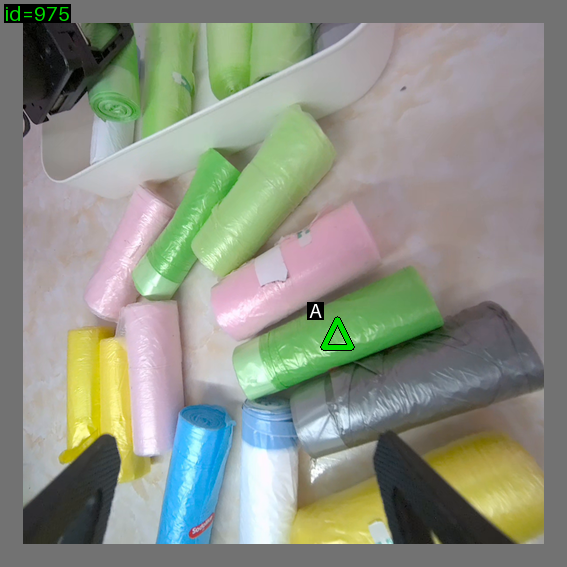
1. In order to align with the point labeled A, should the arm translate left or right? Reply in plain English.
Confirmed: right.
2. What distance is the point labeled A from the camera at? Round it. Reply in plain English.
It's 20 centimetres away.
